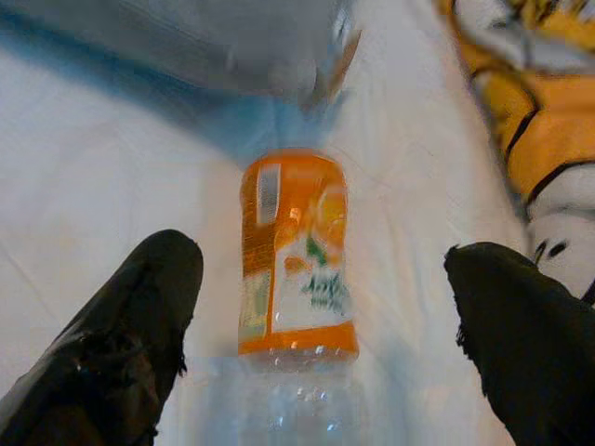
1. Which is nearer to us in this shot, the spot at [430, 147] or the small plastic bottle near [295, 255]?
the small plastic bottle near [295, 255]
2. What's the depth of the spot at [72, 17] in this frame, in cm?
around 16.3 cm
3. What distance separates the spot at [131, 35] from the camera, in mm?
around 160 mm
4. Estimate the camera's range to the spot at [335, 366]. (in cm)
around 17.5 cm
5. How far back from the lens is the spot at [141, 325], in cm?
around 6.7 cm
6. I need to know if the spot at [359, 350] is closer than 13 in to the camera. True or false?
true
